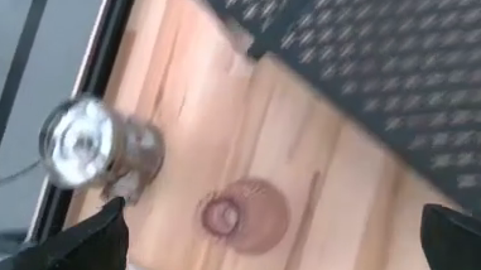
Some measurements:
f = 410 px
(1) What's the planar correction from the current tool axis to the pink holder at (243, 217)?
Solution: left: 11 millimetres, then down: 90 millimetres
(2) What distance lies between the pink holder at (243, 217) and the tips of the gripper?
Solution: 194 millimetres
